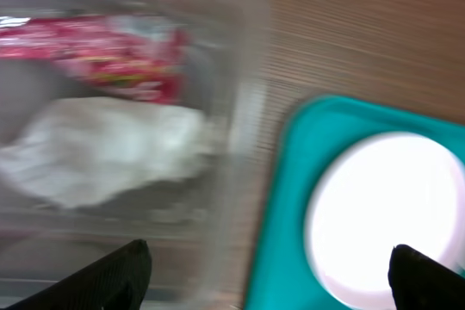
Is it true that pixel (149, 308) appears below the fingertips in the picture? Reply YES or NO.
YES
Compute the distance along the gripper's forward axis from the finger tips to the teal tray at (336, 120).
Approx. 19 centimeters
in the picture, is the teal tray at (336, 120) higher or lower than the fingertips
Higher
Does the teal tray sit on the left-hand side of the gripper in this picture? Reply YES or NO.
NO
